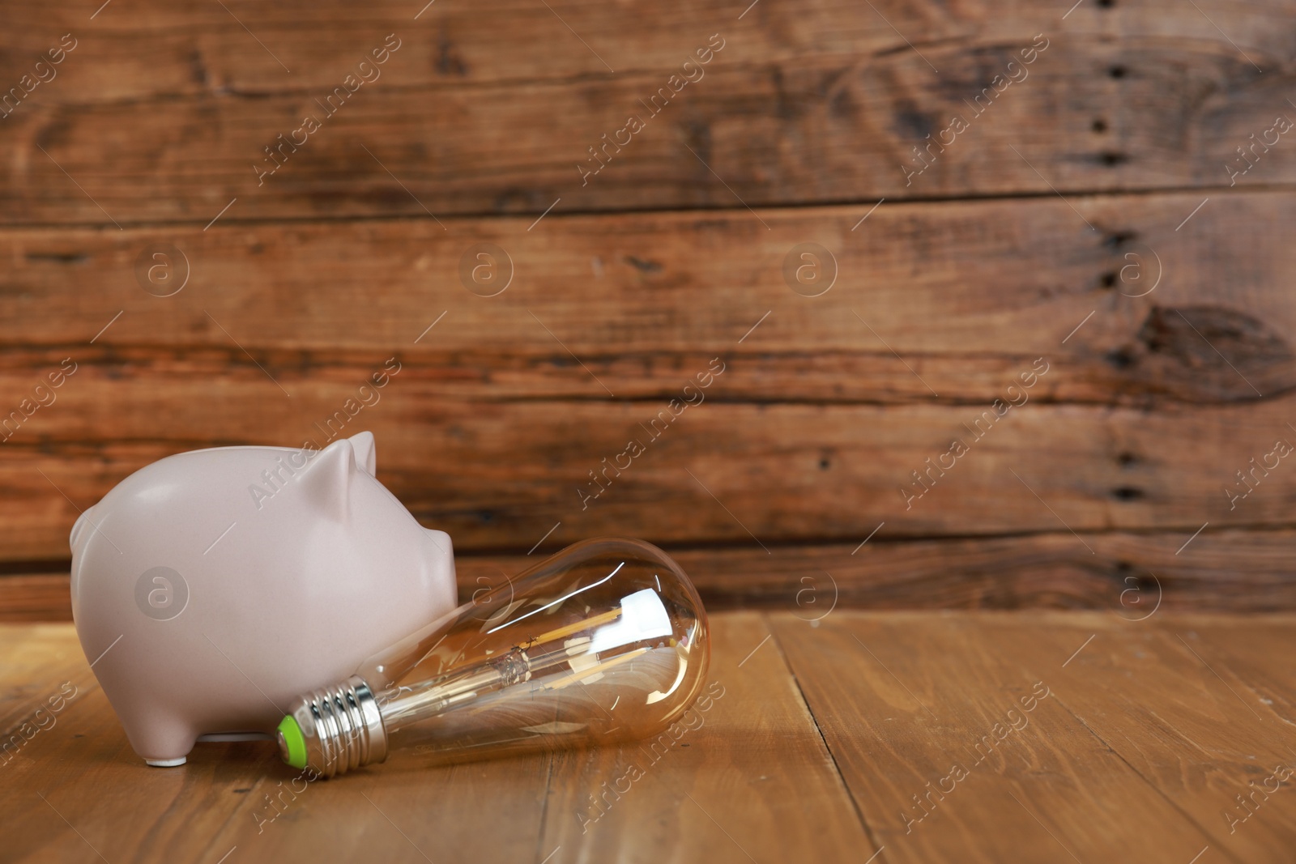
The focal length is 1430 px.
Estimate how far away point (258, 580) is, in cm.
42.0
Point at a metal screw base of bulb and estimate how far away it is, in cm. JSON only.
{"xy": [340, 728], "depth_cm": 42.1}
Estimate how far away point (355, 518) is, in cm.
43.7
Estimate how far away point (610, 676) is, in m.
0.44
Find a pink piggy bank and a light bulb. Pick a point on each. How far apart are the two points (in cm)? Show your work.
Pink piggy bank: at (245, 587), depth ≈ 41.9 cm
Light bulb: at (520, 666), depth ≈ 44.2 cm
Offset across the image ≈ 8.3 cm
Depth offset = 44.2 − 41.9 = 2.3 cm
Straight-line distance = √(offset across the image² + depth offset²) = √(8.3² + 2.3²) = 8.6 cm
